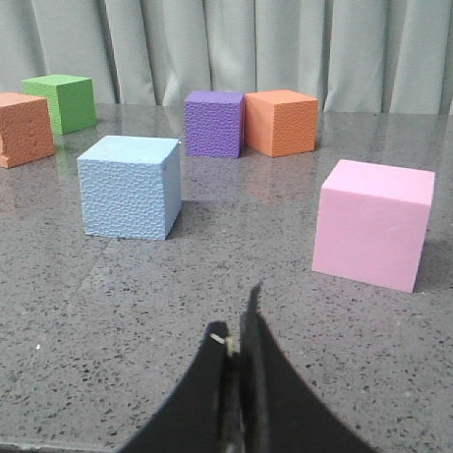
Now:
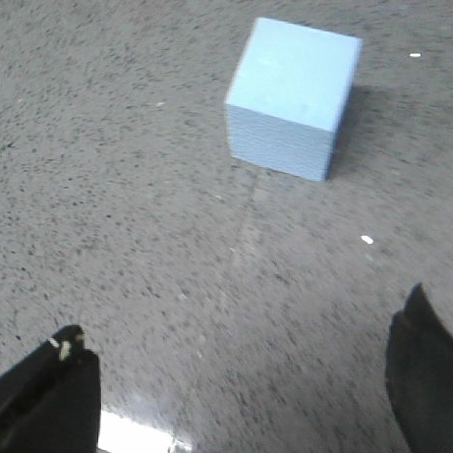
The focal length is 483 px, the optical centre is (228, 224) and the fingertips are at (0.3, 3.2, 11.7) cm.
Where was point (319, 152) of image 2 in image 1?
[157, 198]
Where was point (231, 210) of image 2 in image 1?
[83, 260]
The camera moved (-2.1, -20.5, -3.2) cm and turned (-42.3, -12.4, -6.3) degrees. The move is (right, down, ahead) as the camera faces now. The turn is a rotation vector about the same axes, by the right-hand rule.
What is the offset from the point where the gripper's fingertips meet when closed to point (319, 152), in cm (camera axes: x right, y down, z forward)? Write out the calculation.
In image 1: (157, 198)
Lens distortion: small
With the camera's turn undone = (157, 198) rotated by (42.3, 12.4, 6.3) degrees = (291, -269)
Parallax in y = -269 - 152 = -421 px
Pixels from centre = -269 - 224 = -493 px
Depth = (focal length × move down - pixels from centre × move ahead) / parallax = (483 × (-20.5) - (-493) × (-3.2)) / (-421) = (-9901.5 - 1577.6) / (-421) = -11479.1 / (-421) = 27.3 cm
Right of the camera = (x - centre x) × depth / focal length = (319 - 228) × 27.3 / 483 = 5.1 cm
Down from the camera = (y - centre y) × depth / focal length = (152 - 224) × 27.3 / 483 = -4.1 cm
Offset = (right, down, depth) - fingertips = (5.1, -4.1, 27.3) - (0.3, 3.2, 11.7) = (4.8, -7.3, 15.6) cm
Between the fingers? no
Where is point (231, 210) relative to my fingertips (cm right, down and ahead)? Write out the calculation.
In image 1: (83, 260)
Lens distortion: small
With the camera's turn undone = (83, 260) rotated by (42.3, 12.4, 6.3) degrees = (193, -162)
Parallax in y = -162 - 210 = -372 px
Pixels from centre = -162 - 224 = -386 px
Depth = (focal length × move down - pixels from centre × move ahead) / parallax = (483 × (-20.5) - (-386) × (-3.2)) / (-372) = (-9901.5 - 1235.2) / (-372) = -11136.7 / (-372) = 29.9 cm
Right of the camera = (x - centre x) × depth / focal length = (231 - 228) × 29.9 / 483 = 0.2 cm
Down from the camera = (y - centre y) × depth / focal length = (210 - 224) × 29.9 / 483 = -0.9 cm
Offset = (right, down, depth) - fingertips = (0.2, -0.9, 29.9) - (0.3, 3.2, 11.7) = (-0.1, -4.1, 18.2) cm
Between the fingers? no
